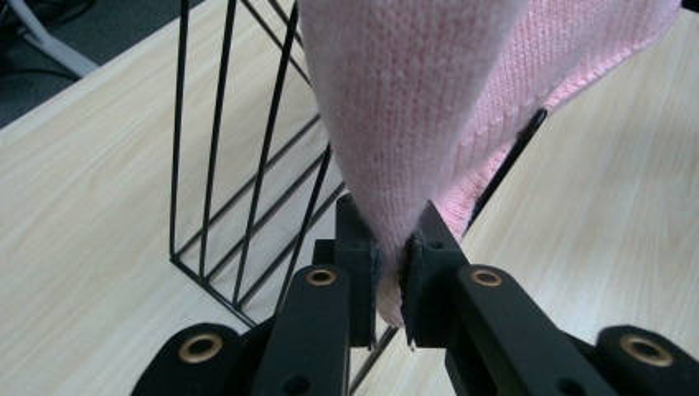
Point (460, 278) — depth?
~7.3 cm
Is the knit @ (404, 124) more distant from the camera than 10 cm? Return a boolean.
false
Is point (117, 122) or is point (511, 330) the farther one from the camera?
point (117, 122)
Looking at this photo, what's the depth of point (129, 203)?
~29.3 cm
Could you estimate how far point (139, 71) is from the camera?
~36.6 cm
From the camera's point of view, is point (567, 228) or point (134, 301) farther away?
point (567, 228)
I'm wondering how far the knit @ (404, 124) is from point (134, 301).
~26.4 cm
